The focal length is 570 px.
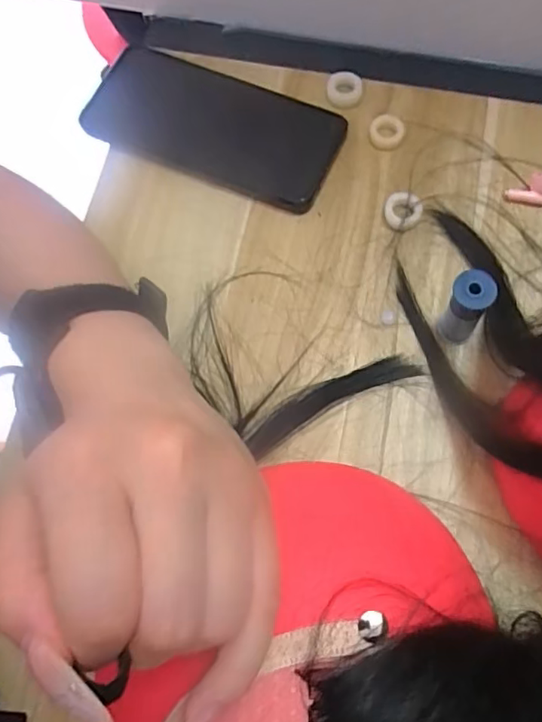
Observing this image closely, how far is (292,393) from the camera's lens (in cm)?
32.5

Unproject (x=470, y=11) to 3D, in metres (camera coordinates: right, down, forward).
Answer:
(0.129, -0.217, 0.353)

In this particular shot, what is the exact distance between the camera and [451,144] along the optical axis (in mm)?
373

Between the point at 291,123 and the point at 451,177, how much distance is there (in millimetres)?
112

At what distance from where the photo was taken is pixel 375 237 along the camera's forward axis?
349mm

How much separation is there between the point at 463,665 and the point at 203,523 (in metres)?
0.096

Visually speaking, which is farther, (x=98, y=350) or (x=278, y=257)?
(x=278, y=257)

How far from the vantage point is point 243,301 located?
0.349 m

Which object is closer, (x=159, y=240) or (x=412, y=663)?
(x=412, y=663)

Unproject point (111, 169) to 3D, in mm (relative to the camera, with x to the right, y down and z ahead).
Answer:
(-97, -120, 390)

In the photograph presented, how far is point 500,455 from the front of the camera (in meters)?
0.258

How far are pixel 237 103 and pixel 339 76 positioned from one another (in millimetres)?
72

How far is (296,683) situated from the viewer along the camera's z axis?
16.4 centimetres

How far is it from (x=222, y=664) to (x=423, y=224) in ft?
0.914

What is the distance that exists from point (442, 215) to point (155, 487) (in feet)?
0.886

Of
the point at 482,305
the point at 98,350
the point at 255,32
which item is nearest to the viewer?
the point at 98,350

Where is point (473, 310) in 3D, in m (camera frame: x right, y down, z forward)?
(0.108, -0.025, 0.284)

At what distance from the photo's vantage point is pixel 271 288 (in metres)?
0.350

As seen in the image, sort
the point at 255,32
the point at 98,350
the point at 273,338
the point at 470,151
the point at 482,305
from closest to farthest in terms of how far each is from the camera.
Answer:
the point at 98,350, the point at 482,305, the point at 273,338, the point at 470,151, the point at 255,32

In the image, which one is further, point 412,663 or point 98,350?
point 98,350

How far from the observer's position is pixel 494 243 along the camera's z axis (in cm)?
34.6

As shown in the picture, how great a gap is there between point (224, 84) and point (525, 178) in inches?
8.30

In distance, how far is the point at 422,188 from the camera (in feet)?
1.167
